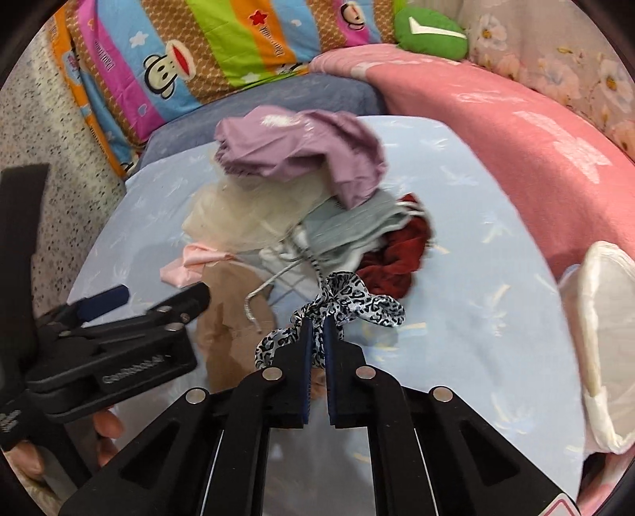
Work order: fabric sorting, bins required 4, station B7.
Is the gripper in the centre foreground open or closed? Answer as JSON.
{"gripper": "closed"}

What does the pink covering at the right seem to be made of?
Soft, fuzzy fabric

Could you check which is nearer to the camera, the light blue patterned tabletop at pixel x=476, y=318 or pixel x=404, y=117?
The light blue patterned tabletop at pixel x=476, y=318 is nearer the lens.

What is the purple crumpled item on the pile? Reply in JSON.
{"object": "piece of fabric"}

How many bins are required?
4 bins

